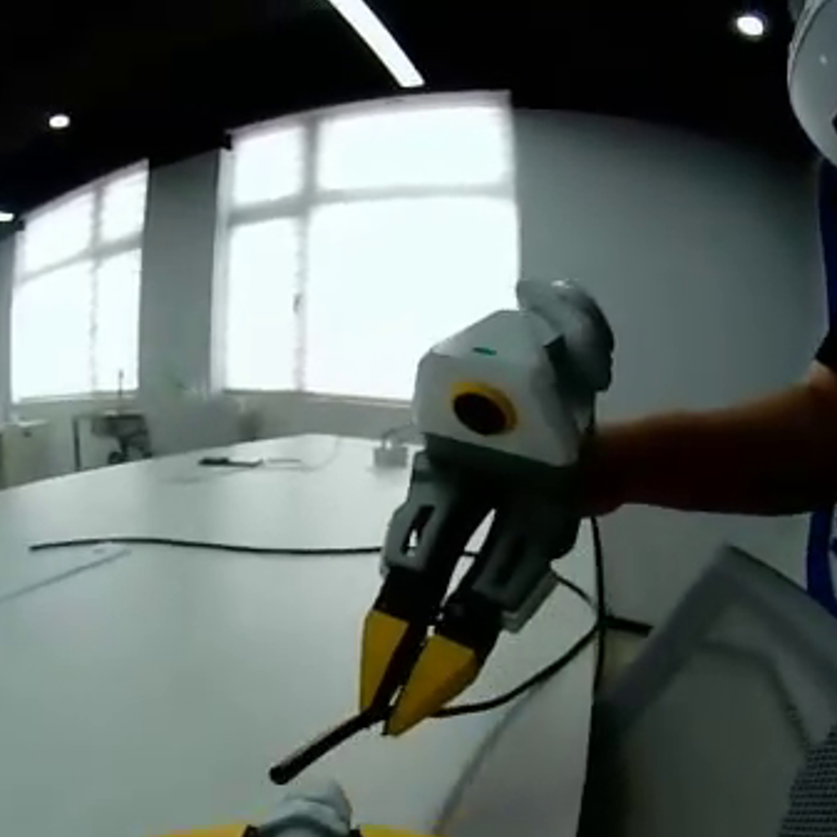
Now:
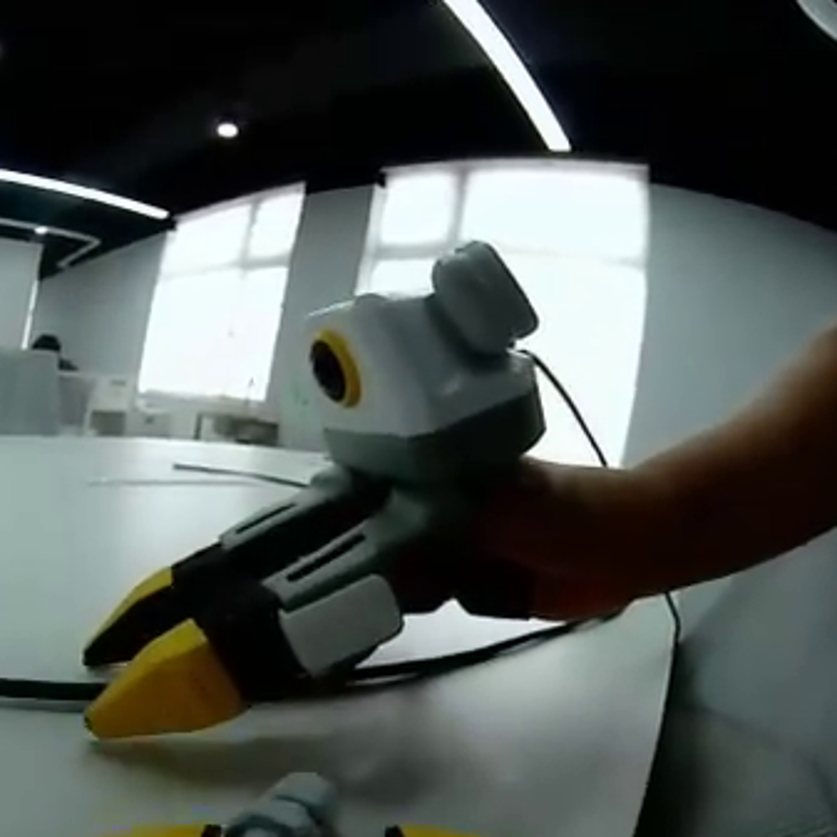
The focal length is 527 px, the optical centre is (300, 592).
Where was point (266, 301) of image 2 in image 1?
[124, 287]
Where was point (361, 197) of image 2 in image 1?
[207, 164]
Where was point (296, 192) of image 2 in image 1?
[140, 170]
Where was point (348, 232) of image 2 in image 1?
[199, 202]
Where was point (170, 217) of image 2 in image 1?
[16, 218]
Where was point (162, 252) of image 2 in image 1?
[14, 255]
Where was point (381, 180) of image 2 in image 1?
[226, 143]
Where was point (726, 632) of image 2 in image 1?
[652, 698]
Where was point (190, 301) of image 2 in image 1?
[48, 301]
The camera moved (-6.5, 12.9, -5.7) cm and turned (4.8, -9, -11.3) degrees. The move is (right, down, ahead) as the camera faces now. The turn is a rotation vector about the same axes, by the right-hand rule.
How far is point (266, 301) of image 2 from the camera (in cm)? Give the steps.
Same point in image 1: (124, 287)
Lens distortion: too large to triangulate
Depth by eye ≈ 354.4 cm
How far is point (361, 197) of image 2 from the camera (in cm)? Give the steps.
Same point in image 1: (207, 164)
Lens distortion: too large to triangulate
Depth by eye ≈ 281.4 cm
